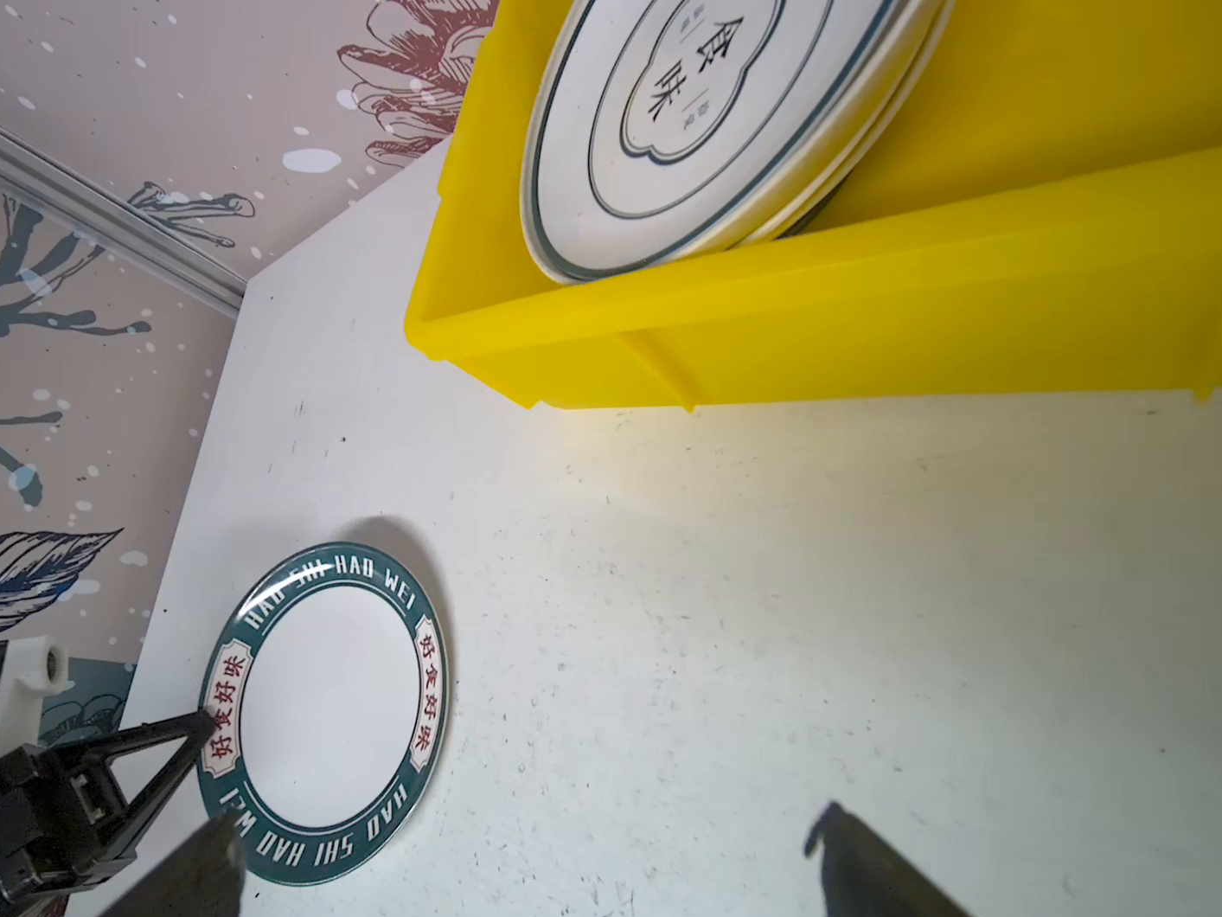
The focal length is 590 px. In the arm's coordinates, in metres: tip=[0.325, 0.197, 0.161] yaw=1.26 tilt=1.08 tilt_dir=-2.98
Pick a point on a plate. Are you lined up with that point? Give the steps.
Plate: pixel (331, 710)
Going straight down, the gripper lands at: (811, 820)
Offset right in the picture ≈ -0.286 m
Offset up in the picture ≈ 0.058 m
Picture right, in the arm's axes = (cos(yaw), sin(yaw)) = (cos(1.26), sin(1.26)) = (0.306, 0.952)
Picture up, in the arm's axes = (-sin(yaw), cos(yaw)) = (-0.952, 0.306)
Move = offset right × picture right + offset up × picture up = -0.286 × (0.306, 0.952) + 0.058 × (-0.952, 0.306) = (-0.143, -0.255) m
Goal = tip + move = (0.325, 0.197) + (-0.143, -0.255) = (0.182, -0.058) m
Length of the move = √((-0.143)² + (-0.255)²) = 0.292 m
Lined up (within 0.02 m)? 0.292 ≥ 0.02, so no
